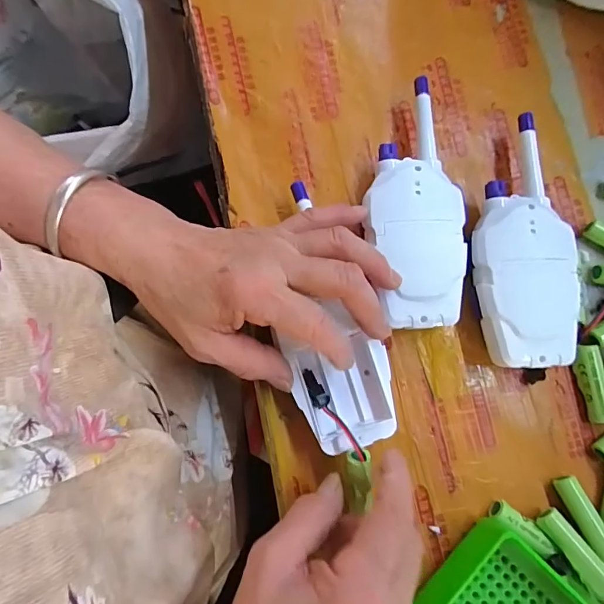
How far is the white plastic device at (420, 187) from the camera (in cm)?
29.2
